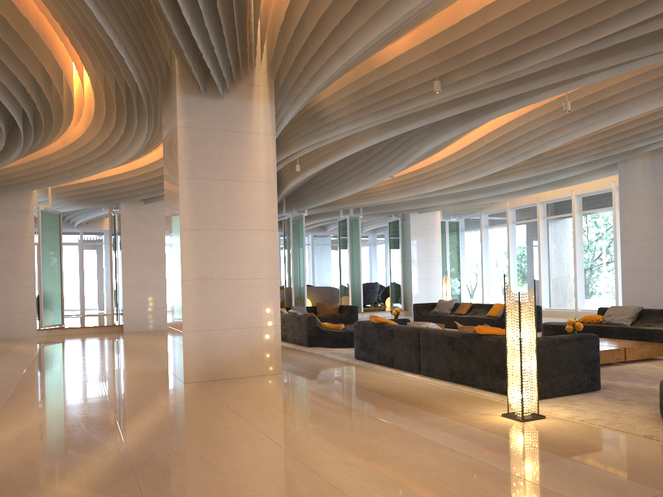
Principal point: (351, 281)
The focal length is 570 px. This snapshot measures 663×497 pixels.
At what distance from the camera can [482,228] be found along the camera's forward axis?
65.6 feet

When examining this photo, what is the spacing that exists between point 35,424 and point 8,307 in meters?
11.4

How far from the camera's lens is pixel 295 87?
7.39 m

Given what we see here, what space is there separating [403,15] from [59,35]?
12.9 ft

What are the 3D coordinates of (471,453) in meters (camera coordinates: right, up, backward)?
(0.80, -1.14, -3.82)

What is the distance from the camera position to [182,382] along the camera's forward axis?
7058 mm

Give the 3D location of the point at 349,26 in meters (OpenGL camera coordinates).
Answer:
(-0.02, 2.51, -5.65)

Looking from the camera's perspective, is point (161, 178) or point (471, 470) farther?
point (161, 178)

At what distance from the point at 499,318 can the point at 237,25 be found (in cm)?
820

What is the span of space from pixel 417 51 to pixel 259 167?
95.5 inches

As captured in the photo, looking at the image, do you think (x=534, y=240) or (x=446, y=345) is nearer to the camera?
(x=446, y=345)

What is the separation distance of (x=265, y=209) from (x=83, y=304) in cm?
1723

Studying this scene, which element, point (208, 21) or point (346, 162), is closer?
point (208, 21)

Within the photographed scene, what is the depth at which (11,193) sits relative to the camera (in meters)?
13.7

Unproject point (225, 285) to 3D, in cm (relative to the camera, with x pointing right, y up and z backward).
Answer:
(-158, -5, -720)

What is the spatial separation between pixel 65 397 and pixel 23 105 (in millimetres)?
4001

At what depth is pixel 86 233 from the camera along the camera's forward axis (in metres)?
22.2

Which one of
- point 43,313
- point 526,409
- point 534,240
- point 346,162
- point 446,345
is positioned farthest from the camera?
point 534,240

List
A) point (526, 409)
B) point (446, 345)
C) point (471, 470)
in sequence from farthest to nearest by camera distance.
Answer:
point (446, 345) → point (526, 409) → point (471, 470)

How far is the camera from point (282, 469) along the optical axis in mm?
3593

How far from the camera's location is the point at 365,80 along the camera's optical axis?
25.6ft

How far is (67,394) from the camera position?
6.43m

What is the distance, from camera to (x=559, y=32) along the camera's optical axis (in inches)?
230
